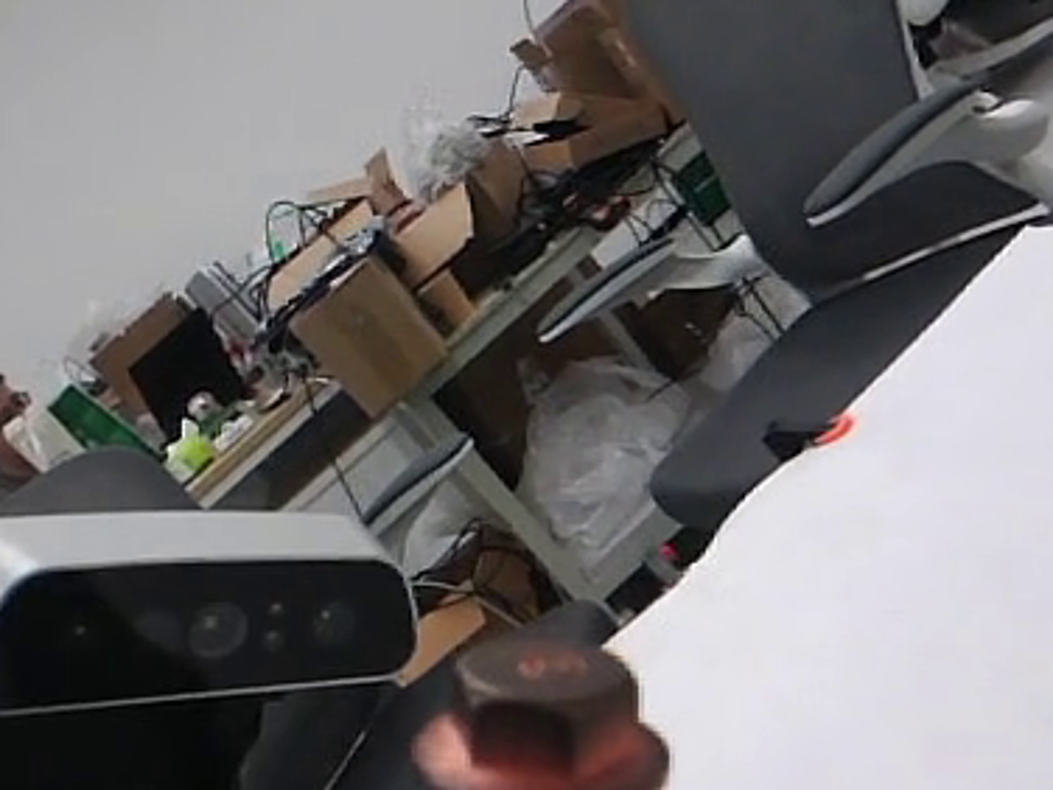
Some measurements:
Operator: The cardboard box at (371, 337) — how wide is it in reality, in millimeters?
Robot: Roughly 192 millimeters
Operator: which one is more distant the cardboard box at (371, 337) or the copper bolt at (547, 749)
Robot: The cardboard box
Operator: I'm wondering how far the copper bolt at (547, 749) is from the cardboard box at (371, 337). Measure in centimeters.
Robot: Roughly 236.9 centimeters
